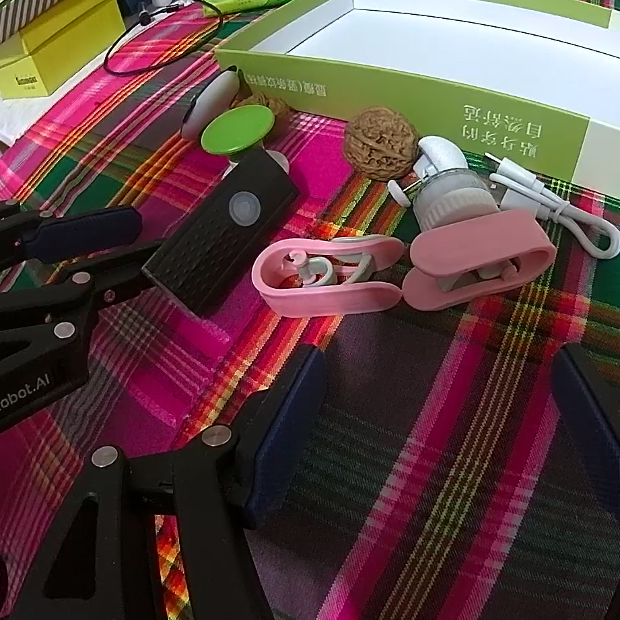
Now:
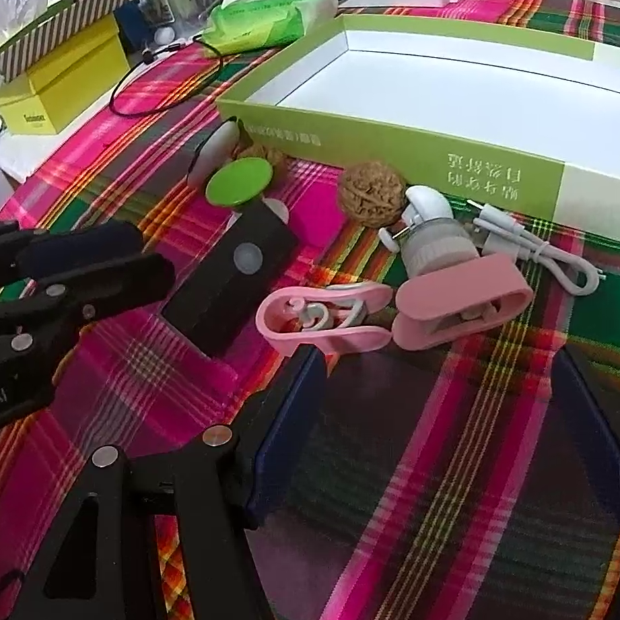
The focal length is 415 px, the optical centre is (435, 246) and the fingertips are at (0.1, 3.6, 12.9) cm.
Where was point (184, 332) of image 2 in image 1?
[172, 289]
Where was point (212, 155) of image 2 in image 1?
[209, 104]
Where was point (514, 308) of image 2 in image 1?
[535, 268]
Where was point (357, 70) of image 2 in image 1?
[363, 27]
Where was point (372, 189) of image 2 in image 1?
[382, 138]
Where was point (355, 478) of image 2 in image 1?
[360, 455]
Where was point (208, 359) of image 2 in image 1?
[197, 319]
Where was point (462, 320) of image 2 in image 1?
[480, 278]
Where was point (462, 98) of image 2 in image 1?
[474, 58]
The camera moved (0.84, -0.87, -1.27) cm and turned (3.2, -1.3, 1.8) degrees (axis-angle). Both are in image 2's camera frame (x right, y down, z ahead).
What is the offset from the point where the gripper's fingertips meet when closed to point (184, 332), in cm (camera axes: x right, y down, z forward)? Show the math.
Match in image 1: (172, 289)
Lens distortion: too large to triangulate
Depth ~ 13.1 cm
Right of the camera ~ -9.3 cm
Down from the camera ~ 3.2 cm
From the fingertips = (right, down, depth) - fingertips = (-9.3, 3.2, 13.1) - (0.1, 3.6, 12.9) = (-9.4, -0.4, 0.2) cm
Between the fingers? no
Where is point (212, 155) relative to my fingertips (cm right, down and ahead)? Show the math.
Match in image 1: (209, 104)
Lens distortion: too large to triangulate
Depth ~ 19.5 cm
Right of the camera ~ -11.9 cm
Down from the camera ~ -4.8 cm
From the fingertips = (right, down, depth) - fingertips = (-11.9, -4.8, 19.5) - (0.1, 3.6, 12.9) = (-12.0, -8.4, 6.6) cm
Between the fingers? no
